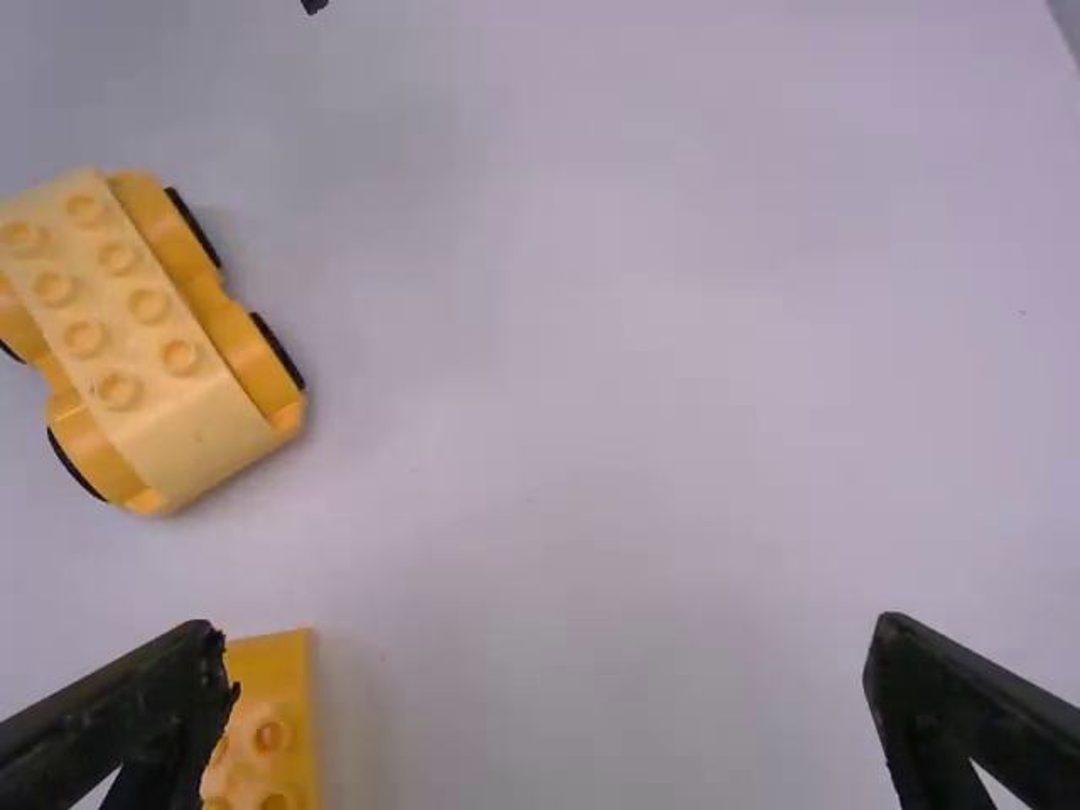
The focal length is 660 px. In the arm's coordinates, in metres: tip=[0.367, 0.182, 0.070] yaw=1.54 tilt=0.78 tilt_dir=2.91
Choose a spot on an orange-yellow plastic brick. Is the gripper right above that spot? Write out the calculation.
Orange-yellow plastic brick: pixel (264, 763)
Where the gripper would land: (478, 638)
Error right in the image ≈ -0.052 m
Error up in the image ≈ -0.029 m
Image right, in the arm's axes = (cos(yaw), sin(yaw)) = (cos(1.54), sin(1.54)) = (0.031, 1.000)
Image up, in the arm's axes = (-sin(yaw), cos(yaw)) = (-1.000, 0.031)
Move = error right × image right + error up × image up = -0.052 × (0.031, 1.000) + (-0.029) × (-1.000, 0.031) = (0.027, -0.053) m
Goal = tip + move = (0.367, 0.182) + (0.027, -0.053) = (0.394, 0.129) m
Distance to move = √(0.027² + (-0.053)²) = 0.059 m
Lined up (within 0.02 m)? 0.059 ≥ 0.02, so no
